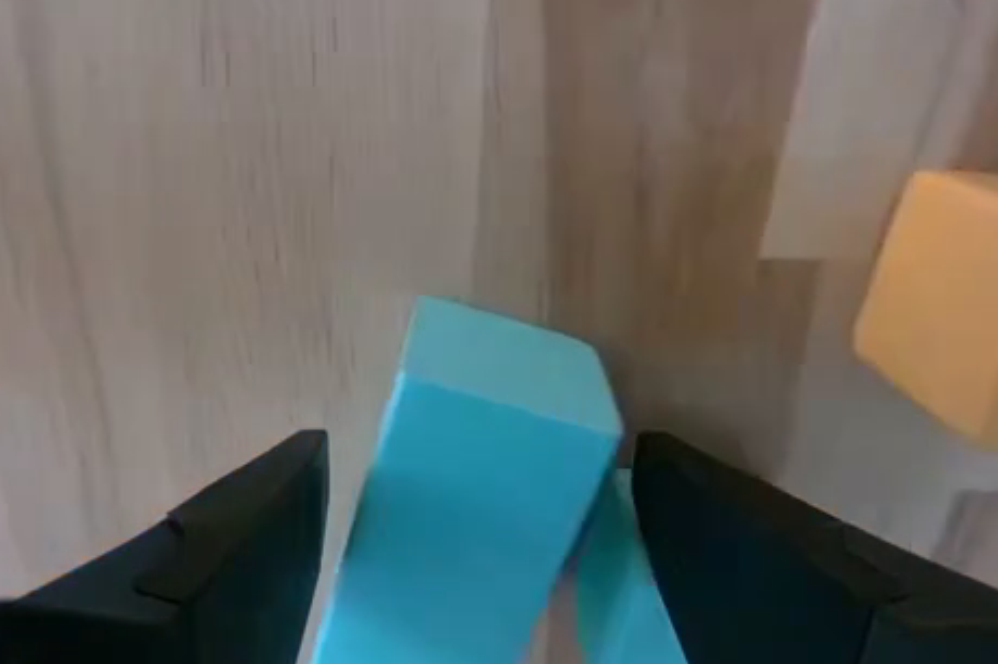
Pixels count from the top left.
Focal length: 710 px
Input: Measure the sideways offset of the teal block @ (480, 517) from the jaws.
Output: 0.3 cm to the left
